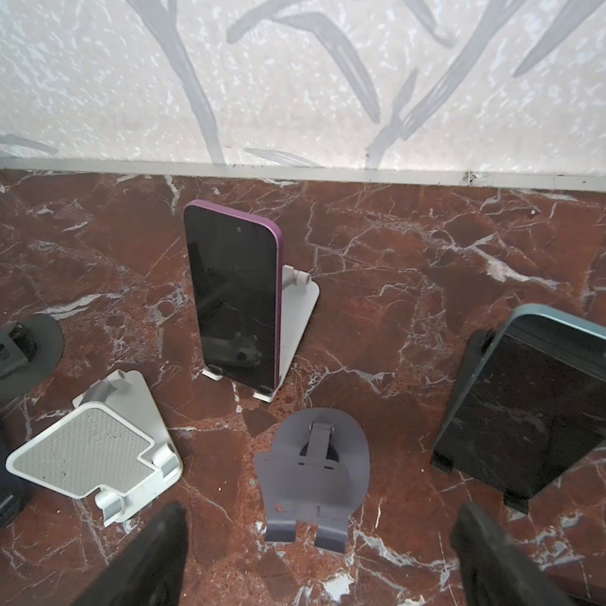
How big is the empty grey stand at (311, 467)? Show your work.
Physical size ≈ 8.7 cm
Endpoints: (303, 522), (321, 408)
Size in pixels = sqrt((321 - 303)^2 + (522 - 408)^2) = 115 px
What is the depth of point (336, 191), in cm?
41.7
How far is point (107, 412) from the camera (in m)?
0.24
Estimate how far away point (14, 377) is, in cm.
36.1
